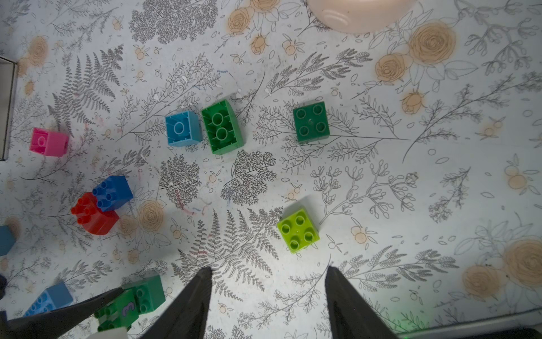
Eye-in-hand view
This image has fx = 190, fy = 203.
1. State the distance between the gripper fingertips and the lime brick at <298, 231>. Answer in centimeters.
9.6
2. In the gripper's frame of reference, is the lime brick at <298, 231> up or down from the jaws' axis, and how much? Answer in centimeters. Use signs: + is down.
4.6
